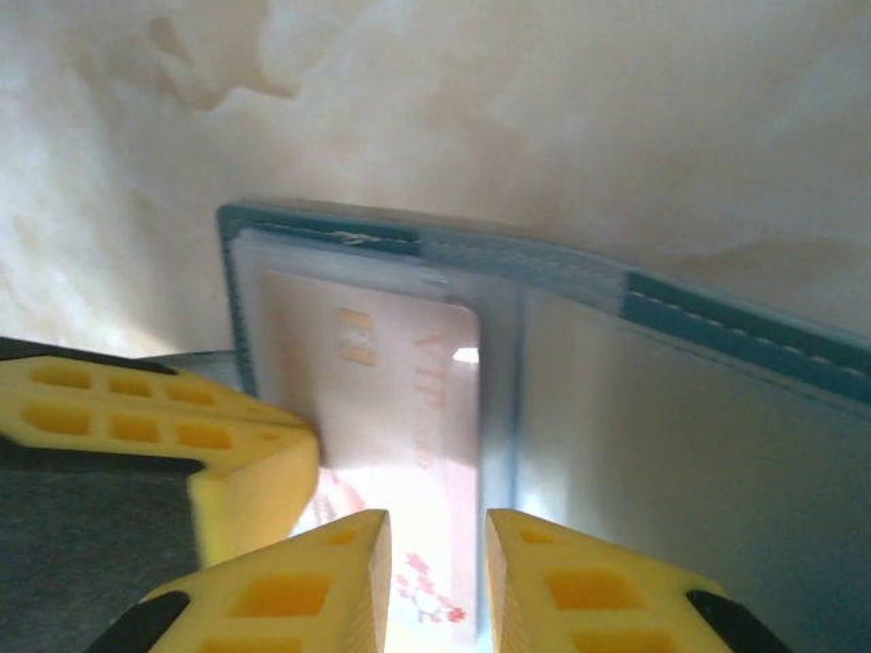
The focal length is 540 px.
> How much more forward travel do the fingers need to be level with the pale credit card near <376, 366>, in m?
Estimated 0.027 m.
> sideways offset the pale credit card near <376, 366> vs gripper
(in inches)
Should be 0.5 in to the left.
